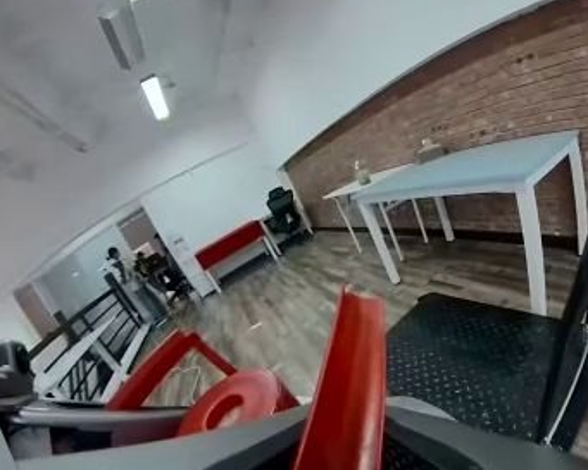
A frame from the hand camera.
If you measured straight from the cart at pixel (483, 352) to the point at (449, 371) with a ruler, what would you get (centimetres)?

around 15.1 centimetres

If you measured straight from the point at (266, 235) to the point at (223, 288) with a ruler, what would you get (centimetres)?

around 114.3 centimetres

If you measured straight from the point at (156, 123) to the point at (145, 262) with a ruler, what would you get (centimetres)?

around 257.0 centimetres

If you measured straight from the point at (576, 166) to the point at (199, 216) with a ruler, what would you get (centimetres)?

around 489.5 centimetres

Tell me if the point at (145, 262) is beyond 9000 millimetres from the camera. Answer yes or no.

no

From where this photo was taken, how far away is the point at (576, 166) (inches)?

around 33.2 inches

